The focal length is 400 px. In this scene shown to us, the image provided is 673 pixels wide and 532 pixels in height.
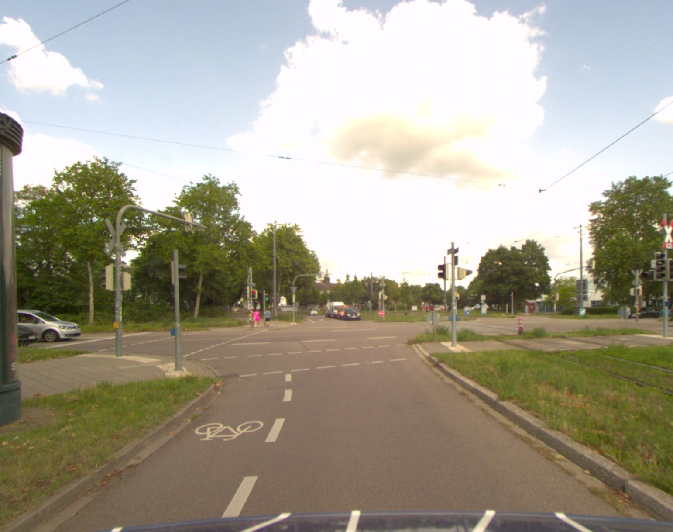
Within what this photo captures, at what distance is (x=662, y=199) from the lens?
48.9 metres

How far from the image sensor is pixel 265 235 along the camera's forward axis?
54769 millimetres

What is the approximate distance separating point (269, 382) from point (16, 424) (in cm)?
456

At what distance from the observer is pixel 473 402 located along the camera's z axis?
6267 millimetres

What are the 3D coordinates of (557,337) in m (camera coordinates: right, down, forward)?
(10.55, 3.41, 18.09)

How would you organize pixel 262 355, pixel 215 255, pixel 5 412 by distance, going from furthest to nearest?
pixel 215 255 → pixel 262 355 → pixel 5 412

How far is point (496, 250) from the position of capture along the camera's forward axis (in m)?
70.9

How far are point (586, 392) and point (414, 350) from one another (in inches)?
314

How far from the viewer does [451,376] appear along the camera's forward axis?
8.24 meters

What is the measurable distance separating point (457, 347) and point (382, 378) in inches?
254

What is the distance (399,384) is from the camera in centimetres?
822

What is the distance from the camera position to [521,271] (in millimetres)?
66214

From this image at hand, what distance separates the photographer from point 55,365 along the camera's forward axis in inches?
507

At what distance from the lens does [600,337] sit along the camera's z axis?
17515 millimetres

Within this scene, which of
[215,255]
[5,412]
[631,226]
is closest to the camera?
[5,412]

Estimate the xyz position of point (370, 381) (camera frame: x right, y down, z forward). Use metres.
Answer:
(0.79, 2.62, 8.66)

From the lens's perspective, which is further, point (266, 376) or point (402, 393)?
point (266, 376)

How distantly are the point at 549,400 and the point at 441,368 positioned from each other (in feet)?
10.7

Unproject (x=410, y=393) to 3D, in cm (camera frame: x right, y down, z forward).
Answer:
(143, 243, 723)

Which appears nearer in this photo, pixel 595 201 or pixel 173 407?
pixel 173 407

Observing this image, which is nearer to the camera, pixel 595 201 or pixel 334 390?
pixel 334 390

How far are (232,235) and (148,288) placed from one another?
14884mm

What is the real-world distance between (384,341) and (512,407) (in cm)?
1242
